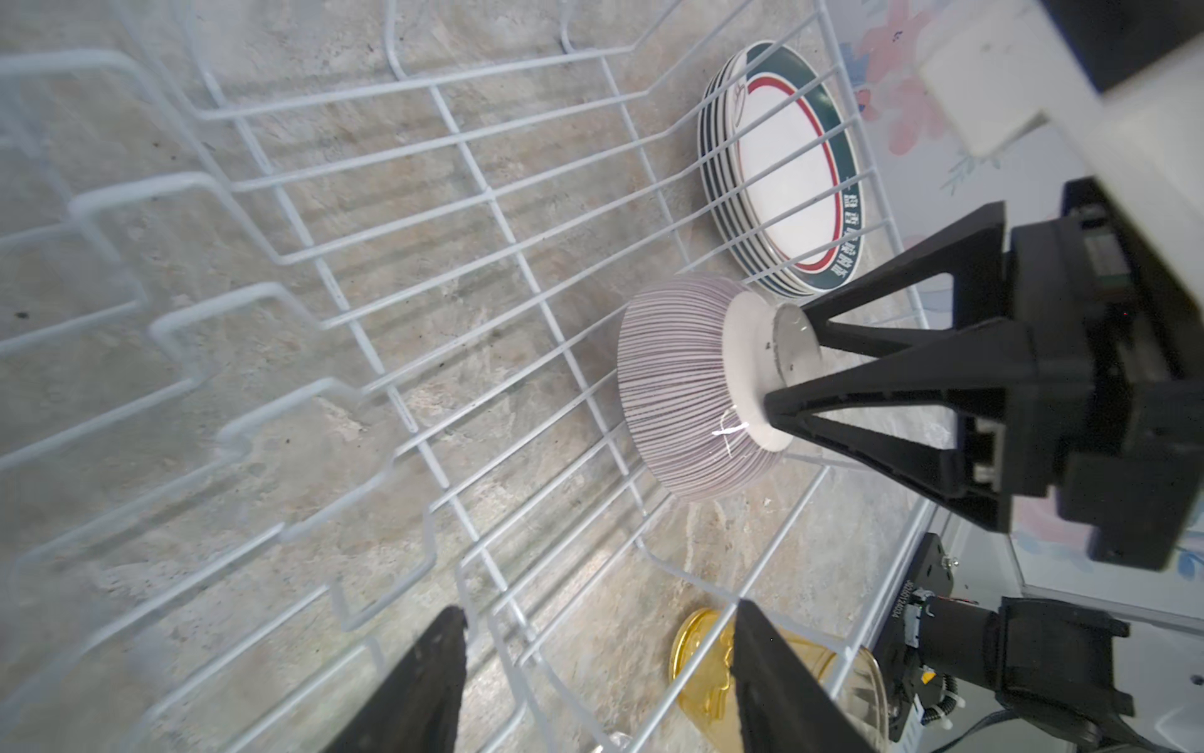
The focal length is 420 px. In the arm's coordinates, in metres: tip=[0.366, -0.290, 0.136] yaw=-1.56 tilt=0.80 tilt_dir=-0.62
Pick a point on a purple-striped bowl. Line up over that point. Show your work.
Purple-striped bowl: at (677, 384)
Spot straight below the gripper: (450, 539)
Gap right in the image: about 0.070 m
Gap up in the image: about 0.063 m
Image right, in the arm's axes = (cos(yaw), sin(yaw)) = (cos(-1.56), sin(-1.56)) = (0.011, -1.000)
Image up, in the arm's axes = (-sin(yaw), cos(yaw)) = (1.000, 0.011)
Move = gap right * image right + gap up * image up = 0.070 * (0.011, -1.000) + 0.063 * (1.000, 0.011) = (0.064, -0.069) m
Goal = tip + move = (0.366, -0.290) + (0.064, -0.069) = (0.430, -0.359) m
Distance to move = sqrt(0.064^2 + (-0.069)^2) = 0.094 m
Lined up before the move (within 0.02 m)? 0.094 >= 0.02, so no
